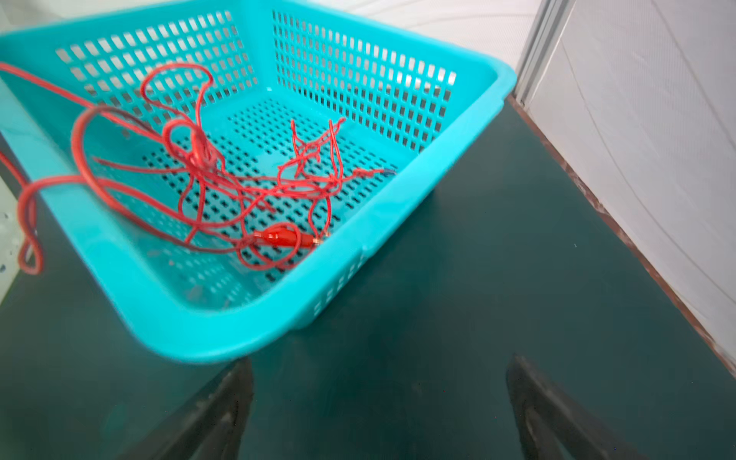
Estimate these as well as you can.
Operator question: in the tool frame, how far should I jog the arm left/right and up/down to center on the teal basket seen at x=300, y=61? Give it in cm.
left by 10.2 / up by 11.4
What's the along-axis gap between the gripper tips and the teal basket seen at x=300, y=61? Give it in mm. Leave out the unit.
320
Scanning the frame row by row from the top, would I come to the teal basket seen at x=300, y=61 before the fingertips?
yes
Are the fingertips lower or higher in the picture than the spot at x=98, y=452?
higher
